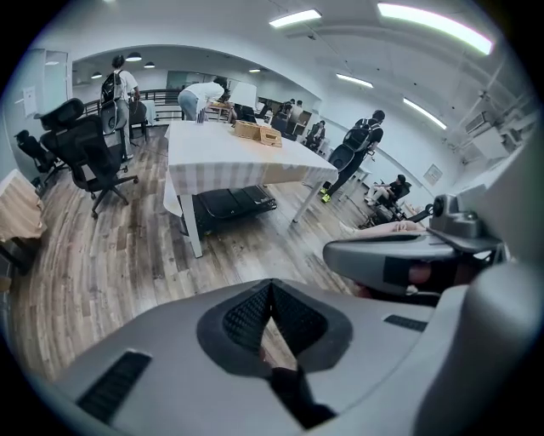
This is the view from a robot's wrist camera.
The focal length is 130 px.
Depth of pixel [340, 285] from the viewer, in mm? 1141 mm.
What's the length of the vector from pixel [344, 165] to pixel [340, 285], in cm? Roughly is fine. 144 cm.
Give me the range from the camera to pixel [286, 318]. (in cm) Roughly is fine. 8 cm.
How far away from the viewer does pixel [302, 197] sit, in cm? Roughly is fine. 201 cm.
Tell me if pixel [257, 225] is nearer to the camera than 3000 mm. Yes.
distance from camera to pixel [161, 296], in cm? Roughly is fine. 61 cm.
